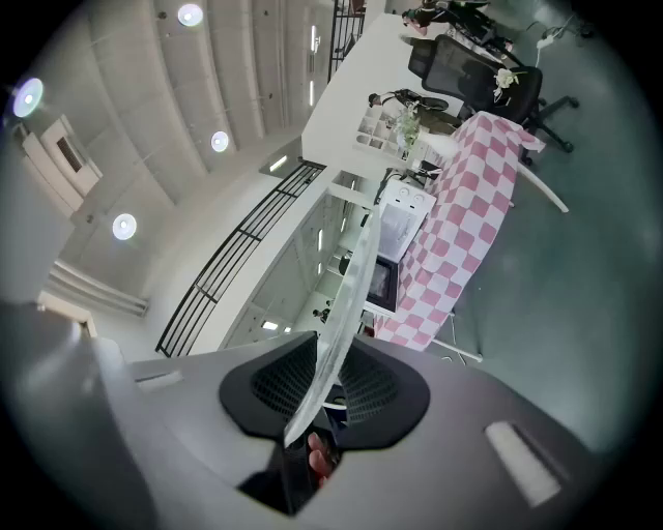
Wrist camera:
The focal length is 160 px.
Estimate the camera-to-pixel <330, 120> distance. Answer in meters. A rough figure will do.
2.7
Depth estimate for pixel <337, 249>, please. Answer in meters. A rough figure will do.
5.5
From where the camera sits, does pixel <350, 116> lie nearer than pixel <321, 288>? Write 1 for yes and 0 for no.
1
